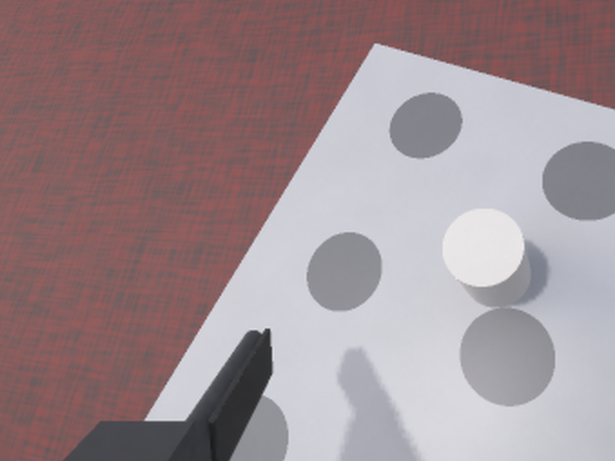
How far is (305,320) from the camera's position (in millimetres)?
162

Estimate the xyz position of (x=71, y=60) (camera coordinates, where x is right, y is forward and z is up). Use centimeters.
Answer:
(-11.0, 26.7, 8.2)

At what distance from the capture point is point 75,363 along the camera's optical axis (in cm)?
19.9

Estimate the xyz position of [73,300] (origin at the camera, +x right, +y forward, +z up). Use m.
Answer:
(-0.083, 0.210, -0.025)

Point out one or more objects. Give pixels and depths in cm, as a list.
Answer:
- cap (488, 256): 11.5 cm

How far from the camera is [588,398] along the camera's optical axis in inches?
4.65

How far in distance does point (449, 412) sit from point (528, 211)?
0.062 metres

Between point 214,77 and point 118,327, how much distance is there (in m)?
0.104

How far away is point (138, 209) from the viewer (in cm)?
21.2

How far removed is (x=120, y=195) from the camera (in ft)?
0.720

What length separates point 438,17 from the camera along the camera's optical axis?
179mm

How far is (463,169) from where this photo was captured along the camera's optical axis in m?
0.154

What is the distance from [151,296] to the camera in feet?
0.638
